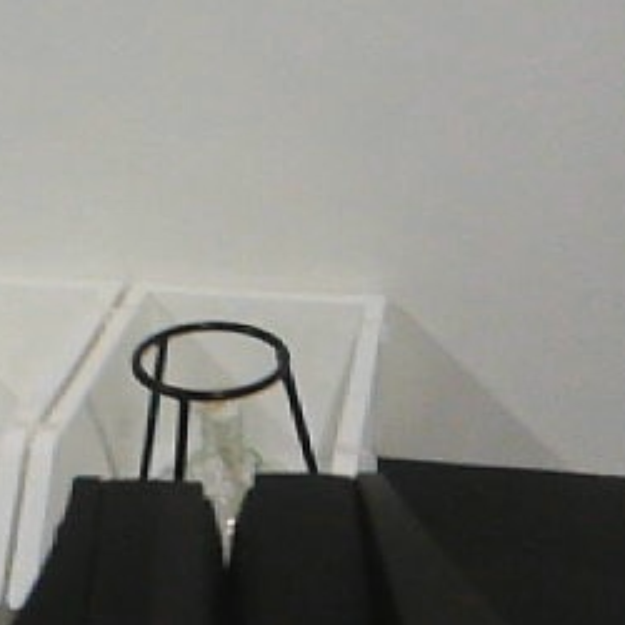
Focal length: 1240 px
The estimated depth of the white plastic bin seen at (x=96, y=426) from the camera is 65.8 cm.
